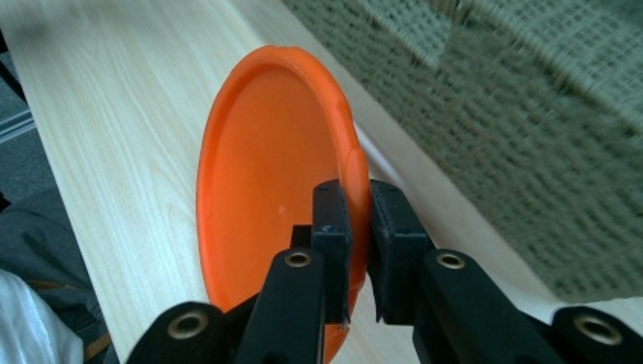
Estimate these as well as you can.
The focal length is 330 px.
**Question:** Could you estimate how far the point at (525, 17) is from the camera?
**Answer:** That's 11.7 inches.

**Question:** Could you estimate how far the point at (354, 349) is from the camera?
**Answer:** That's 7.9 inches.

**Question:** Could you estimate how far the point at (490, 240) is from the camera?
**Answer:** That's 8.8 inches.

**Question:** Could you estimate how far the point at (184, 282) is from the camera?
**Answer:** That's 8.8 inches.

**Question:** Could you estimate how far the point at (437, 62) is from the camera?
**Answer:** That's 7.5 inches.

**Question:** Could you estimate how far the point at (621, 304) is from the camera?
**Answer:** That's 8.0 inches.

